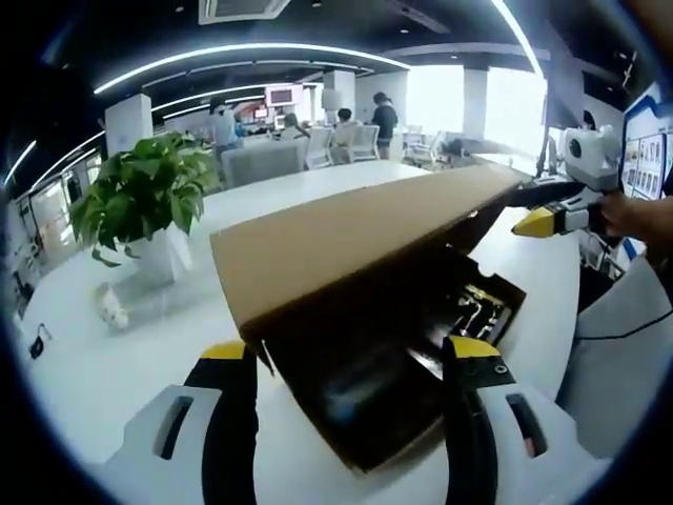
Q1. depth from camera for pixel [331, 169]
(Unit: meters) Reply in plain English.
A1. I'd estimate 1.09 m.

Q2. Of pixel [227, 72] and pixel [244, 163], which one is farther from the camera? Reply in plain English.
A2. Pixel [227, 72] is the more distant one.

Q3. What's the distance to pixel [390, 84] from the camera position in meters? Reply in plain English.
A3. It's 4.82 m away.

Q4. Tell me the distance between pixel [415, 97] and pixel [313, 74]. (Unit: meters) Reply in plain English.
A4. Around 3.01 m, point to point.

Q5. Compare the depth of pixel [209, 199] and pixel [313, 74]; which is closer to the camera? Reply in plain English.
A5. It looks like pixel [209, 199] is nearer.

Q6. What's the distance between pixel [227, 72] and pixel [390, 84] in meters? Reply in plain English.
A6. Approximately 4.27 m.

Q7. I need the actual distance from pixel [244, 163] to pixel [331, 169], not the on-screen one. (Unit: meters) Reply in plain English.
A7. Approximately 0.45 m.

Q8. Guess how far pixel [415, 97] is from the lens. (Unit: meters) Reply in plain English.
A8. Estimated at 4.46 m.

